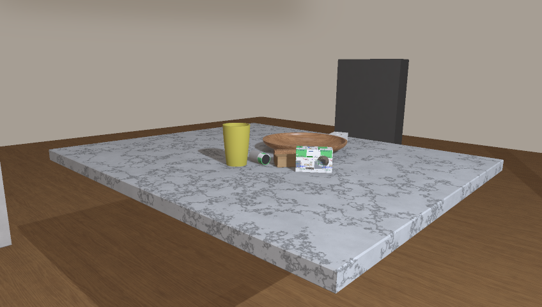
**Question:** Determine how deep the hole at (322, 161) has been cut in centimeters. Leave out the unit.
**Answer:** 2.0

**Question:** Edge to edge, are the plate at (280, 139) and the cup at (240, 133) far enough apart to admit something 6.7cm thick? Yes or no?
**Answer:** Yes.

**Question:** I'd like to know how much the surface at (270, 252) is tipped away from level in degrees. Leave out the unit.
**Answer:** 90

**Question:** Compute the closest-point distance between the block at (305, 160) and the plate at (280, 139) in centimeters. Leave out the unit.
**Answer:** 7.9

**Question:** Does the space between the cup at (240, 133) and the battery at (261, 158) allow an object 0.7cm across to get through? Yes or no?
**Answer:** Yes.

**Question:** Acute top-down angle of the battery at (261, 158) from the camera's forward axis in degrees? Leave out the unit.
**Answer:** 38

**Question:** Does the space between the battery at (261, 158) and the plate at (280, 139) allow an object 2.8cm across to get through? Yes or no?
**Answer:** Yes.

